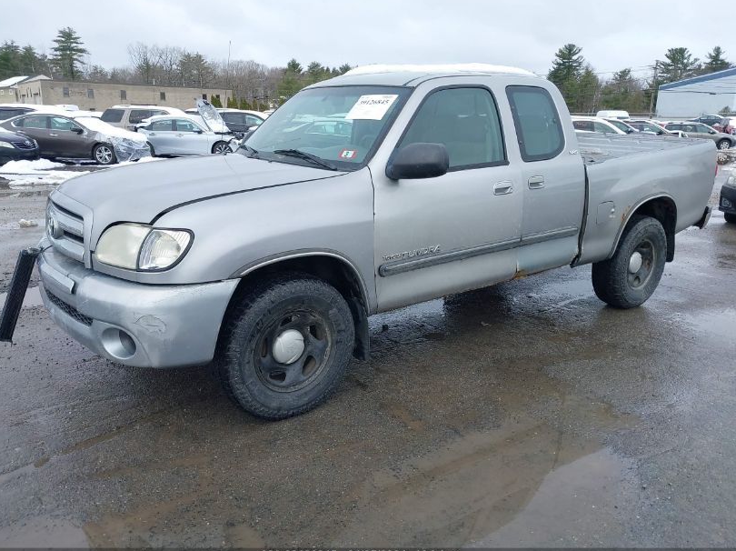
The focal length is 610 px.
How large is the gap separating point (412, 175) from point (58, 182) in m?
12.0

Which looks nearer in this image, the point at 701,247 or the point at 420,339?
the point at 420,339

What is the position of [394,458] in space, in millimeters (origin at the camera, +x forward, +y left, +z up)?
(3119, -137, -939)

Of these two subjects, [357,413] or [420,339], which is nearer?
[357,413]

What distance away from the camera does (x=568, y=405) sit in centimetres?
375

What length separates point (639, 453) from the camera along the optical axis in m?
3.23

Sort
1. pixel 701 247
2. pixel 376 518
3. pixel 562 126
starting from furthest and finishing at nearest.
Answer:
1. pixel 701 247
2. pixel 562 126
3. pixel 376 518

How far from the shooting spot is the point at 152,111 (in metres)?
22.6

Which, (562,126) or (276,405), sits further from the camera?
(562,126)

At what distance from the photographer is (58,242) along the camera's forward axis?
3.45 meters

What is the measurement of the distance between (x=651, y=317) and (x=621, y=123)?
847 inches

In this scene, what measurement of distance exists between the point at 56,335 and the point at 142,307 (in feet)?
7.10

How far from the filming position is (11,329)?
3499mm

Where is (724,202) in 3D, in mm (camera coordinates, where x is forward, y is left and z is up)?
(10118, -5917, 1214)

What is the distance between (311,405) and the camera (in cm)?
352

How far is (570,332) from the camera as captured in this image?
5.00 metres

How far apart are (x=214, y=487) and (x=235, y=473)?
0.14m

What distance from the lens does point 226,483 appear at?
9.50ft

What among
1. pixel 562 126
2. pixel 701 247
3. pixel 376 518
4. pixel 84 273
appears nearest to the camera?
pixel 376 518

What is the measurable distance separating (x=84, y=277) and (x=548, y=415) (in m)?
2.70

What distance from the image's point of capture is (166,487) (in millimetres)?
2844

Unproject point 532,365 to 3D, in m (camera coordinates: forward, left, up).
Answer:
(4.33, -1.17, -0.64)

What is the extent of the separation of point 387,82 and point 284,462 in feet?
8.19
